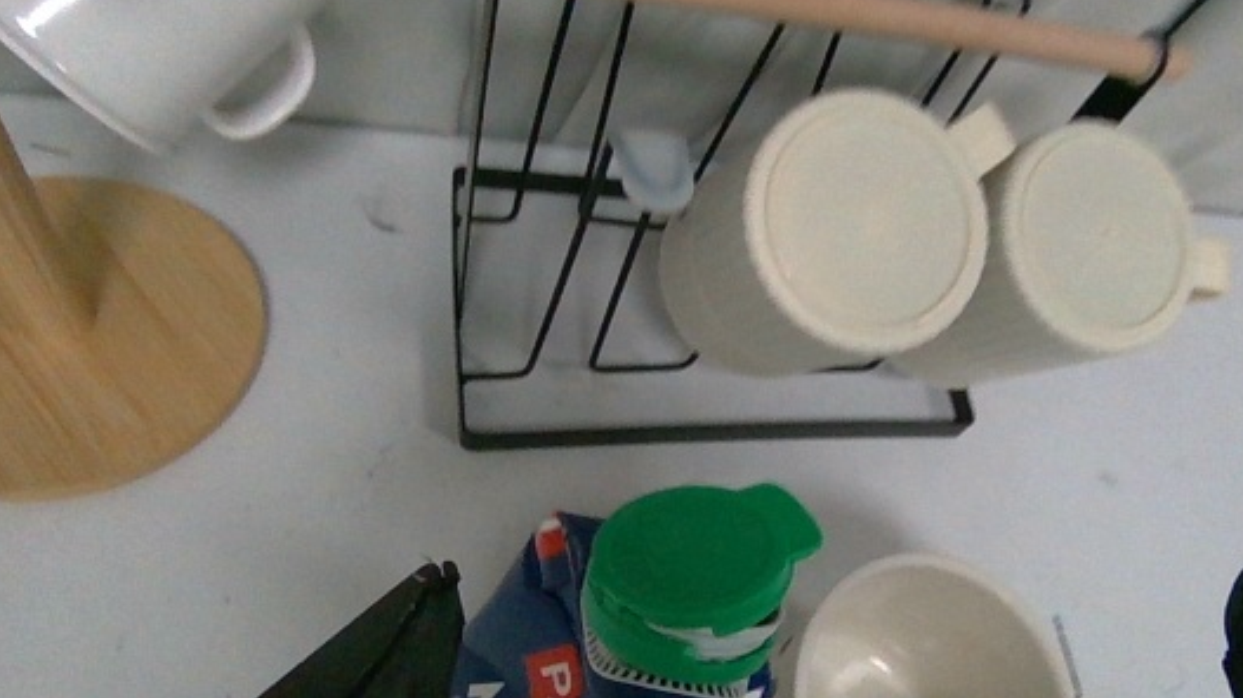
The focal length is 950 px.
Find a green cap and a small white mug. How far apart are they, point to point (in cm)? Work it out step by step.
Green cap: pixel (689, 571), depth ≈ 13.9 cm
Small white mug: pixel (1095, 267), depth ≈ 28.5 cm
Offset across the image ≈ 13.0 cm
Depth offset = 28.5 − 13.9 = 14.6 cm
Total distance = √(offset across the image² + depth offset²) = √(13.0² + 14.6²) = 19.5 cm
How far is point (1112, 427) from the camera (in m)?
0.471
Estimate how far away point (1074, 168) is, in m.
0.285
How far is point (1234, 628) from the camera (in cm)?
9.7
